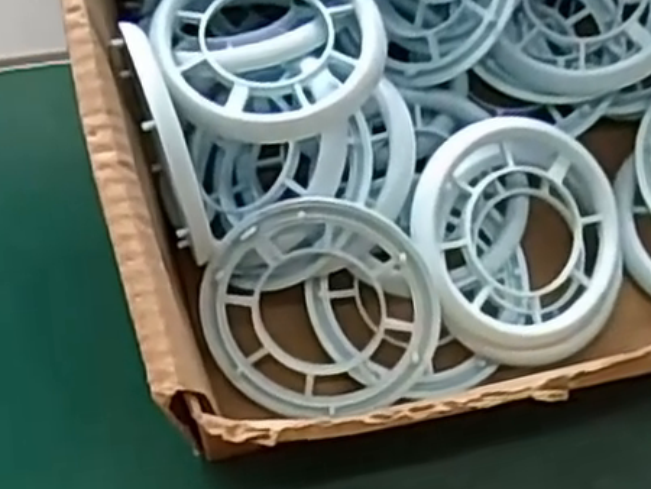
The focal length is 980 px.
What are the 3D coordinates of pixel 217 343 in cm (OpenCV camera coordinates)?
(-2.7, 2.5, 24.4)

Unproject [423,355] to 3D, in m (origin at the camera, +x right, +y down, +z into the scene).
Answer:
(0.024, 0.027, 0.239)

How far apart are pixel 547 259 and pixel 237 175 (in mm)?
85

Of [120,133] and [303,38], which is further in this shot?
[303,38]

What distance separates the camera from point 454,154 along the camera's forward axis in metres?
0.246

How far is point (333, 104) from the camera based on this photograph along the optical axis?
0.769 feet

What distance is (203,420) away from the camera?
0.610 ft

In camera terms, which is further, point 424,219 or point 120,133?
point 424,219

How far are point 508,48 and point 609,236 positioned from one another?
0.057m

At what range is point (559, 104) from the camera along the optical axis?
270 mm

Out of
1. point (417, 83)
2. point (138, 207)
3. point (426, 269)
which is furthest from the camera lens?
point (417, 83)

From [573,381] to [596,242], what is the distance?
0.076 meters

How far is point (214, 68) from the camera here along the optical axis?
23.6 cm

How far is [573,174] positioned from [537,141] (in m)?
0.013

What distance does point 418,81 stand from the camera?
0.863ft

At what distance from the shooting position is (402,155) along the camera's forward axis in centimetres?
24.4

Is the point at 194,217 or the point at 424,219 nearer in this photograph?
the point at 194,217

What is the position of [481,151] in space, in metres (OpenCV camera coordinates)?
(0.039, -0.023, 0.250)

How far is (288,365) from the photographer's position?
0.807 ft

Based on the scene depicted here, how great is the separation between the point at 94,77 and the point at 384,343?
0.099 metres

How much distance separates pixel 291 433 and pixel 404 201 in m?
0.076

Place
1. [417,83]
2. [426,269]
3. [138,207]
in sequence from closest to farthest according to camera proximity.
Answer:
[138,207] < [426,269] < [417,83]

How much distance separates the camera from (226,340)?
9.64 inches
